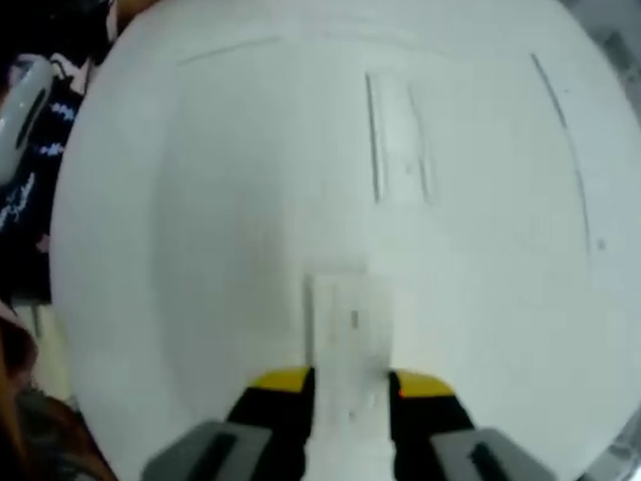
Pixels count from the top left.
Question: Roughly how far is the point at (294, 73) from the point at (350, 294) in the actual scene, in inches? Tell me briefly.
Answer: Roughly 5.8 inches.

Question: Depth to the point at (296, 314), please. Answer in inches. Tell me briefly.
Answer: About 5.1 inches from the camera.

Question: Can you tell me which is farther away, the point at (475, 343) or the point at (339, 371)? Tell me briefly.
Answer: The point at (475, 343) is the farther one.

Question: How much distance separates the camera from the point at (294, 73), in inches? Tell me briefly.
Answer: That's 5.7 inches.

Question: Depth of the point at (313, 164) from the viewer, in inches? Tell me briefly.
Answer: The depth is 5.4 inches.

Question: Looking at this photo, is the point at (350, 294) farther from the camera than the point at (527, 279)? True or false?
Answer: False

